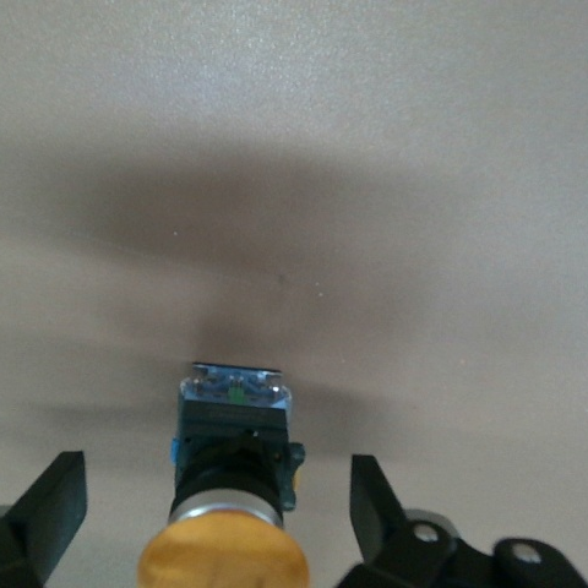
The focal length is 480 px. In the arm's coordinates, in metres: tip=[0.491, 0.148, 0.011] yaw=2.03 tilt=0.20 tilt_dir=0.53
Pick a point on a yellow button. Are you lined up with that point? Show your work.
Yellow button: at (222, 557)
Going straight down, the gripper lands at: (224, 443)
Error right in the image ~ 0.003 m
Error up in the image ~ 0.026 m, ignoring height (the point only appears below the landing spot because of the viewpoint)
Image right, in the arm's axes = (cos(yaw), sin(yaw)) = (cos(2.03), sin(2.03)) = (-0.443, 0.896)
Image up, in the arm's axes = (-sin(yaw), cos(yaw)) = (-0.896, -0.443)
Move = error right * image right + error up * image up = 0.003 * (-0.443, 0.896) + 0.026 * (-0.896, -0.443) = (-0.025, -0.009) m
Target = tip + move = (0.491, 0.148) + (-0.025, -0.009) = (0.466, 0.139) m
Distance to move = sqrt((-0.025)**2 + (-0.009)**2) = 0.027 m
Lined up (within 0.02 m)? 0.027 >= 0.02, so no
